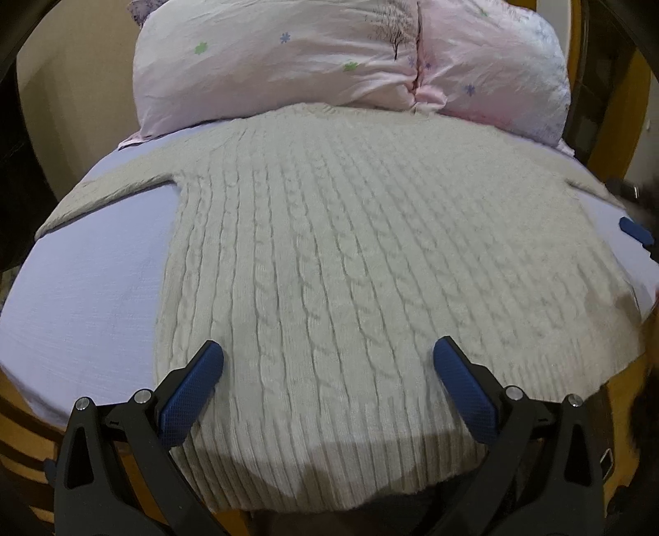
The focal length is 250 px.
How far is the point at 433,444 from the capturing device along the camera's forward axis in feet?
0.289

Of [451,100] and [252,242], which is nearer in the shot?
[252,242]

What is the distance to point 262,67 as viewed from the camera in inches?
11.12

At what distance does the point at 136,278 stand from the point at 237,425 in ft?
0.409

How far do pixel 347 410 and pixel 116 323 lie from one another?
14.8cm

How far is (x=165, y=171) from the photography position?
23.0 centimetres

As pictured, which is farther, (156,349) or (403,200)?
(403,200)

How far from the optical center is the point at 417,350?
11.6cm

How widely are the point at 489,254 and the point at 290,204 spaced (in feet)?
0.502

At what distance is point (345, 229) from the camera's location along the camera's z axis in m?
0.169

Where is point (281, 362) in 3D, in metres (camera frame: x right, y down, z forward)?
(-0.022, 0.041, 0.113)

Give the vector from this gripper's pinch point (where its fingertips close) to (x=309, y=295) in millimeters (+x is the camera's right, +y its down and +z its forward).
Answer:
(-9, -24, 6)

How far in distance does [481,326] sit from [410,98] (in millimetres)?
424

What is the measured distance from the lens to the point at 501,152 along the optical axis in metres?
0.285

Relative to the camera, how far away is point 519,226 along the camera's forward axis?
17.7cm

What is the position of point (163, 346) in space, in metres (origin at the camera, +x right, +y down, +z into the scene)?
(-0.087, 0.038, 0.111)

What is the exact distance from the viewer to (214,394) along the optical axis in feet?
0.332

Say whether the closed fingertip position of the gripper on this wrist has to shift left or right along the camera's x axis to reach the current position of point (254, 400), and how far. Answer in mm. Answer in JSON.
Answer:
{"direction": "left", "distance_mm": 33}

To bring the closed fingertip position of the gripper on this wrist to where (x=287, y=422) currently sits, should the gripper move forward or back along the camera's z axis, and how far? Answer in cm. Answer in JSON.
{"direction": "back", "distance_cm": 3.4}

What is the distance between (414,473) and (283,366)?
0.079 m

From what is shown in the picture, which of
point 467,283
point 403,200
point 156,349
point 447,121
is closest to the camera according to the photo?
point 156,349

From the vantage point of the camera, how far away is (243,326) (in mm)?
123

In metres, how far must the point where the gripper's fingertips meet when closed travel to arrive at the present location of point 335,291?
0.028

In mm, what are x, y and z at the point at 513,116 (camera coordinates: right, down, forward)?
(407, -349, 361)

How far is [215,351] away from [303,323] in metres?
0.046

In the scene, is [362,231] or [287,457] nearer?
[287,457]

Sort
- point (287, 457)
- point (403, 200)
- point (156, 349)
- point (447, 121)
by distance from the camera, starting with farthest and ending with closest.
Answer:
1. point (447, 121)
2. point (403, 200)
3. point (156, 349)
4. point (287, 457)
